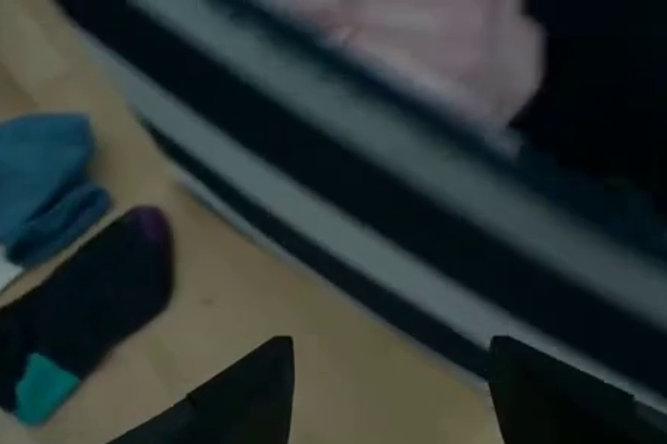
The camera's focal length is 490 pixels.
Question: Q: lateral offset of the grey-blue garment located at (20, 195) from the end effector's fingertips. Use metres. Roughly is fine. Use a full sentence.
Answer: The left/right displacement of the grey-blue garment located at (20, 195) relative to the tool tip is 0.25 m left.

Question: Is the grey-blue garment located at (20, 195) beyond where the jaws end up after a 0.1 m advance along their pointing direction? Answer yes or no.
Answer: yes

